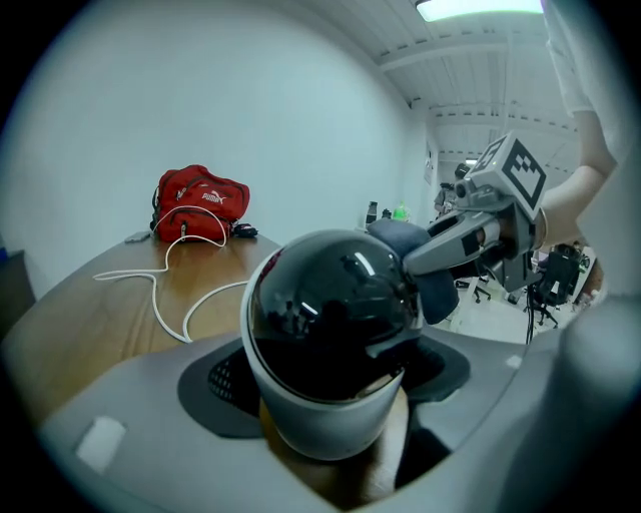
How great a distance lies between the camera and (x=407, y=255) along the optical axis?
0.481 ft

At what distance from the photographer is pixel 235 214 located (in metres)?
0.545

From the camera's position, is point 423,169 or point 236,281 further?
point 423,169

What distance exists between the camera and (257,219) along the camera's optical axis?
0.809 meters

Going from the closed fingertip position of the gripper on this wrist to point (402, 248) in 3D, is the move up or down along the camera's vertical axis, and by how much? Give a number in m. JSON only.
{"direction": "up", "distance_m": 0.060}

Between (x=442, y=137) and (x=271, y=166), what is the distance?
3660 mm

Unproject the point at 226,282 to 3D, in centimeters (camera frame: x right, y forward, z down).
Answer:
(-16.1, 22.4, 4.5)

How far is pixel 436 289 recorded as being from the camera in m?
0.130

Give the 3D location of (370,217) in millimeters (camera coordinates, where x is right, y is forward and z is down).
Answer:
(408, 1296, -330)

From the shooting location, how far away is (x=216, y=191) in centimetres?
47.6

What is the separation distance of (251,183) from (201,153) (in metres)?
0.298

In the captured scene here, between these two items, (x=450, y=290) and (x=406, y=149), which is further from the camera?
(x=406, y=149)

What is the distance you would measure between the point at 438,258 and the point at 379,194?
1588 mm

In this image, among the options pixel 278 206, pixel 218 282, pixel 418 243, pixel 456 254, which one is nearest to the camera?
pixel 456 254

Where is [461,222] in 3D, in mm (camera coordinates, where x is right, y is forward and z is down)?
(138, 120, -32)

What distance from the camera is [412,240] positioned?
149mm

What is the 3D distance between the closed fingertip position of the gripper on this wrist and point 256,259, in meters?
0.298

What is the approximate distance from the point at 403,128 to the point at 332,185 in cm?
156.5

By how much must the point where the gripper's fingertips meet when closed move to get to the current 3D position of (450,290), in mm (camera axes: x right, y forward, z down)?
(120, 16, -18)

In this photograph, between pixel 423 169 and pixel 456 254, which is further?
pixel 423 169

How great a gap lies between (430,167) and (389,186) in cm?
117.3

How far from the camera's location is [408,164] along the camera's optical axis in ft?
5.862

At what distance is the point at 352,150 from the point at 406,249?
1.294 metres

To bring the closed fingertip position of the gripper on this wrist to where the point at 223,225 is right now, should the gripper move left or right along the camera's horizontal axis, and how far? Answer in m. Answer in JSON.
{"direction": "left", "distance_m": 0.360}

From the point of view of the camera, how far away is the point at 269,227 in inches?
34.33

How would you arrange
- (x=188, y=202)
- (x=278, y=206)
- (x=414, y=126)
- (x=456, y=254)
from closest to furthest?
1. (x=456, y=254)
2. (x=188, y=202)
3. (x=278, y=206)
4. (x=414, y=126)

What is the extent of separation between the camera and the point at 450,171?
2.785 metres
